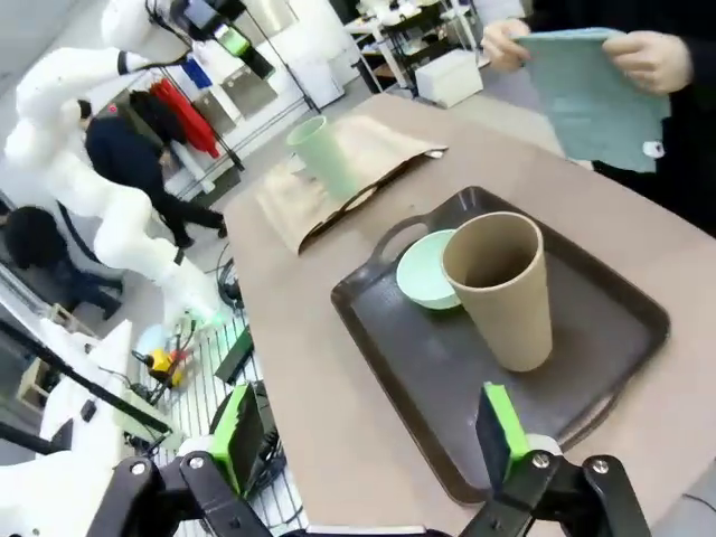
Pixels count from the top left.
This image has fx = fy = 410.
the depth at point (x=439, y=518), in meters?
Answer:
0.348
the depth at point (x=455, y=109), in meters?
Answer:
2.653
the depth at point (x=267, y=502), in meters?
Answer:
0.612
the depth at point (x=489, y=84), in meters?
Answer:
2.685
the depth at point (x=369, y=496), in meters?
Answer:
0.400
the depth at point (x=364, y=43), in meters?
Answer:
3.224
